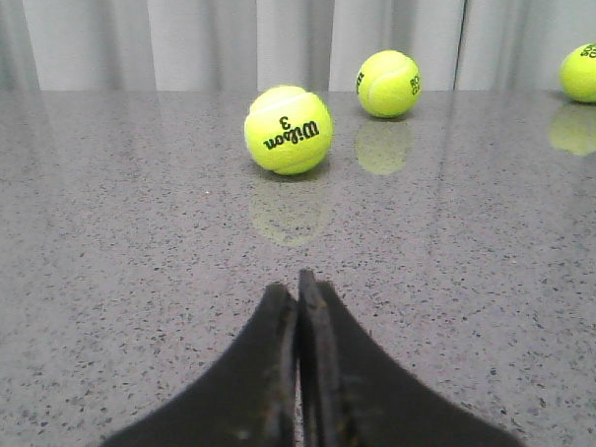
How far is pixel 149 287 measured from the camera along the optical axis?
0.868 ft

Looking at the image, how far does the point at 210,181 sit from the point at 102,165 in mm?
112

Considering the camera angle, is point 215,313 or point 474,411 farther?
point 215,313

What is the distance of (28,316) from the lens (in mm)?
246

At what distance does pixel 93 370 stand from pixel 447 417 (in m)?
0.186

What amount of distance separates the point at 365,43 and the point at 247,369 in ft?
1.979

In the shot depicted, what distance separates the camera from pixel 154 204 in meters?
0.358

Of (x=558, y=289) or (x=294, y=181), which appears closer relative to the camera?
(x=558, y=289)

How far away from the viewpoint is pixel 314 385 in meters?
0.090

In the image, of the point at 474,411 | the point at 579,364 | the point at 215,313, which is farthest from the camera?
the point at 215,313

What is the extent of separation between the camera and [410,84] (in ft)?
1.651

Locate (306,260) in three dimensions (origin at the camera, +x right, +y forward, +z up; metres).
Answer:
(0.005, 0.285, -0.022)

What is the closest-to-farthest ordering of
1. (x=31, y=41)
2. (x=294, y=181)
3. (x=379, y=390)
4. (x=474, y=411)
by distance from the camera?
(x=379, y=390)
(x=474, y=411)
(x=294, y=181)
(x=31, y=41)

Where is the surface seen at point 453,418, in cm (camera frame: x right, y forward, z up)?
(2.1, 6.6, -2.6)

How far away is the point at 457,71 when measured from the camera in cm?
63.4

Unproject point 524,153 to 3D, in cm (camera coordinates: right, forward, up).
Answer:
(20.3, 43.4, 6.3)

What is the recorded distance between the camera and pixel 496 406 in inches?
7.53

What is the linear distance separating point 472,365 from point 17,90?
2.309 ft

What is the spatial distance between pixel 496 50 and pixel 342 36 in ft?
0.661

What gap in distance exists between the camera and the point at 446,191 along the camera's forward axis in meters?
0.367

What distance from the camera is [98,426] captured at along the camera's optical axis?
7.35 inches

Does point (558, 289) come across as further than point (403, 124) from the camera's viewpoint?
No

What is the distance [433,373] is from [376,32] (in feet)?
1.682
